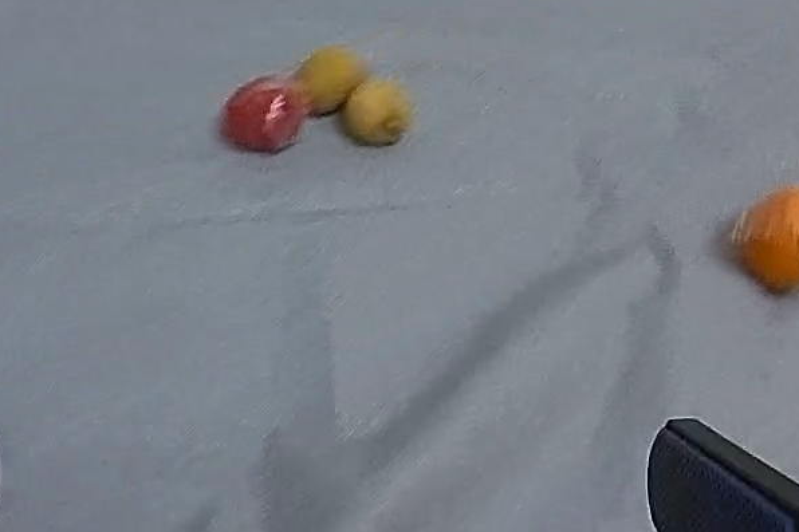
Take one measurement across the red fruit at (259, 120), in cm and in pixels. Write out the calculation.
Actual size ~ 3.5 cm
Endpoints: (233, 147), (295, 85)
Size in pixels = sqrt((295 - 233)**2 + (147 - 85)**2) = 88 px
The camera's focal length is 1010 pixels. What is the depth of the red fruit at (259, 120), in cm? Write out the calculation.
Distance from the camera = focal length * actual size / size in pixels = 1010 * 3.5 / 88 = 40.2 cm
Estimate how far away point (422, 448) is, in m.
0.30
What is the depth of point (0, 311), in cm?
34.3
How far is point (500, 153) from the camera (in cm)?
41.0
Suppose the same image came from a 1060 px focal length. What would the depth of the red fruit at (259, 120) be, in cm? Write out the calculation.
Distance from the camera = focal length * actual size / size in pixels = 1060 * 3.5 / 88 = 42.2 cm
